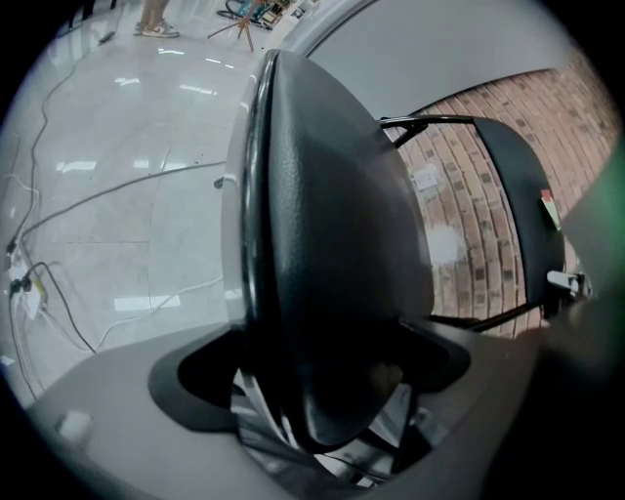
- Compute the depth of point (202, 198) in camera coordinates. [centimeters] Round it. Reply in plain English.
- Seen from the camera, point (202, 198) lies at a depth of 35 cm.
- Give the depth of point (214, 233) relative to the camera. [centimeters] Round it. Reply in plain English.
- Relative to the camera, point (214, 233) sits at a depth of 36 cm.
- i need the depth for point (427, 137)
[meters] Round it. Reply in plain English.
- In this image, the depth of point (427, 137) is roughly 0.47 m.
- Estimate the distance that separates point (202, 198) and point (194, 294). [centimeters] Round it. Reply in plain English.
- distance from point (202, 198) to point (194, 294) is roughly 27 cm
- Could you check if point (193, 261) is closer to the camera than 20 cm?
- no
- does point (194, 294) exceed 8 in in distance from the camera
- yes
